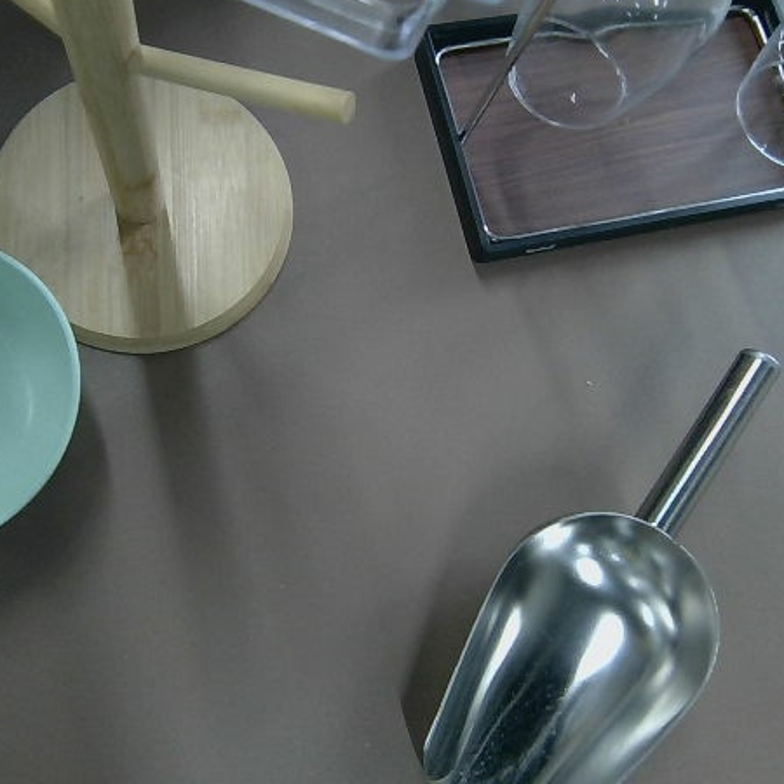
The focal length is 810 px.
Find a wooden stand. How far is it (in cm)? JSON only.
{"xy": [141, 209], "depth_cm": 37.7}
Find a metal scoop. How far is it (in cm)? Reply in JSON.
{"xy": [593, 647], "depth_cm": 34.9}
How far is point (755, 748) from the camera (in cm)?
36.7
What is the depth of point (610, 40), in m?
0.346
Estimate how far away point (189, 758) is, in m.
0.347
